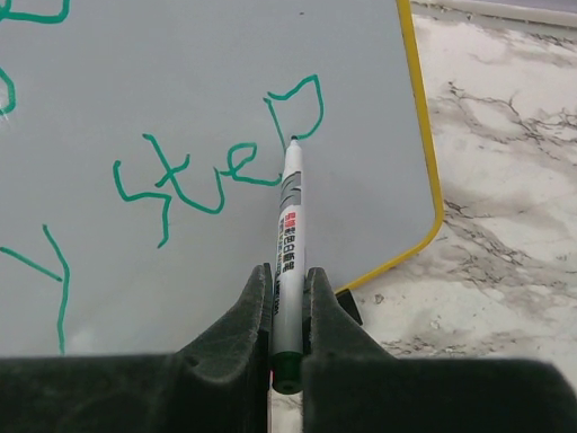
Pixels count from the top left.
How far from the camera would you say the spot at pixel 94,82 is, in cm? approximately 18 cm
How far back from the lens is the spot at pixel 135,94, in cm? approximately 19 cm
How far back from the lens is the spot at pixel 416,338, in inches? approximately 11 in
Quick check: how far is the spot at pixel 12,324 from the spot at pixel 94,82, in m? approximately 0.13 m
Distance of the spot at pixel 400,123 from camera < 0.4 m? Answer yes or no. yes
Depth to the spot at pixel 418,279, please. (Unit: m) approximately 0.31 m
